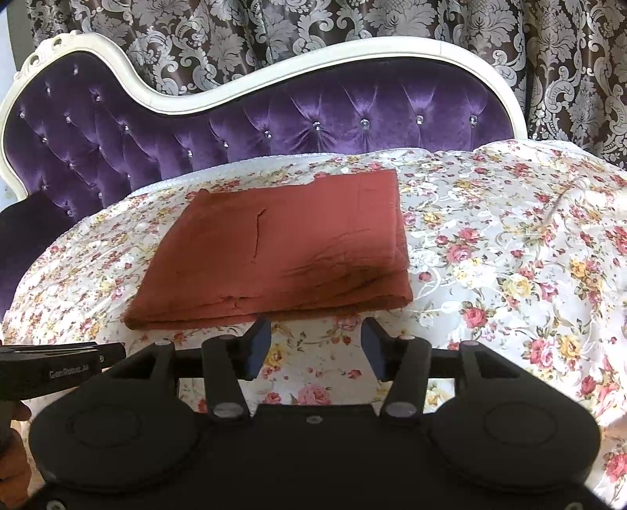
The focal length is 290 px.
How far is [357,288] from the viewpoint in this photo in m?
0.247

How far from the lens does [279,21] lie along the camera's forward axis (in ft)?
1.341

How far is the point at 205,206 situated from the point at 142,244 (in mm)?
125

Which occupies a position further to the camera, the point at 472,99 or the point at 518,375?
the point at 472,99

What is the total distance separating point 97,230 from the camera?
51.7 cm

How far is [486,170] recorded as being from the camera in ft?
1.259

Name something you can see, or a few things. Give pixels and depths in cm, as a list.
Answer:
- pants [274, 246]: 29.4 cm

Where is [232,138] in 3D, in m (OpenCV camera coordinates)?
(-0.167, -0.238, 0.544)

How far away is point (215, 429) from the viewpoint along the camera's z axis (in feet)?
0.163

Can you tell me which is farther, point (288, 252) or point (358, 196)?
point (358, 196)

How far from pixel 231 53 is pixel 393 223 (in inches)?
19.63

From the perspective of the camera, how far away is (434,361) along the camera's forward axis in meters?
0.086

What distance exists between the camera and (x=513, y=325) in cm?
19.9

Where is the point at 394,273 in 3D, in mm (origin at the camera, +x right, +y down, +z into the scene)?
(68, 15, 247)

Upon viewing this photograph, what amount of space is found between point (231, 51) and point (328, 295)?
1.748 ft

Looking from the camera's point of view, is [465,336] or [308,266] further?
[308,266]

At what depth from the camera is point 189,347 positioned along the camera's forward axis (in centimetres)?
24.9

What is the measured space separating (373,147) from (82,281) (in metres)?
0.557
